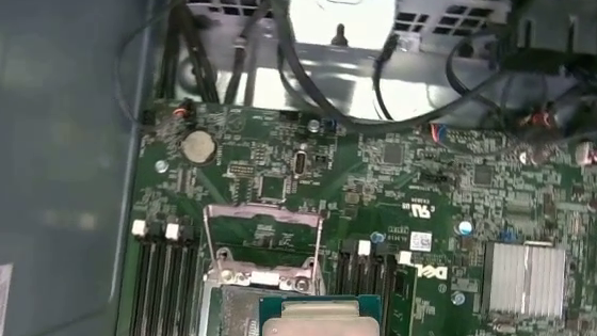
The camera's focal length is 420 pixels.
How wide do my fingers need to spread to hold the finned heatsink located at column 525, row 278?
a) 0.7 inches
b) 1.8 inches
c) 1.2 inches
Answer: b
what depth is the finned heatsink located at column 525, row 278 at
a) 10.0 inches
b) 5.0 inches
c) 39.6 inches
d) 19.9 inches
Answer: a
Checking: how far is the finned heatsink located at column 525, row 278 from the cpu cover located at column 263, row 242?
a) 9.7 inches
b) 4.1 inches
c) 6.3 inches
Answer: c
